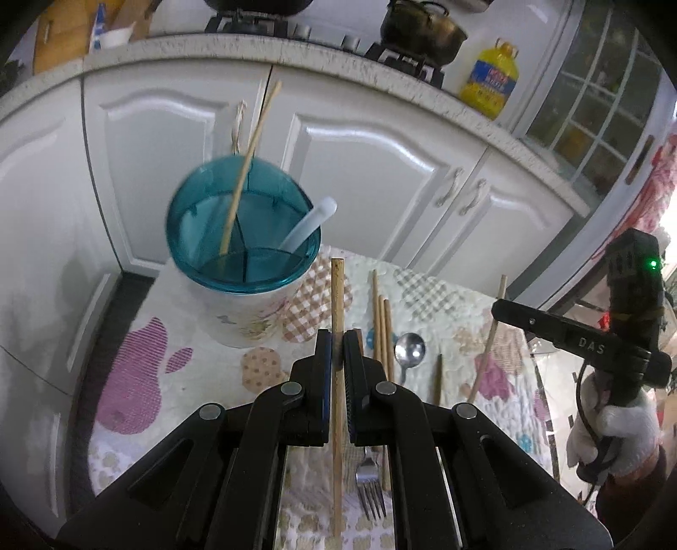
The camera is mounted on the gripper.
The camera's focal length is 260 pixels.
### What's the depth of the spot at x=526, y=292 in this frame, in cm? No need to be exact.
Close to 75 centimeters.

### depth from camera for the spot at x=525, y=291
[cm] No need to be exact.
76 centimeters or so.

### Let me know how far beyond the spot at x=266, y=317 the spot at x=117, y=315 sits along the viewing direction. [cm] No need to be exact.
41 centimeters.

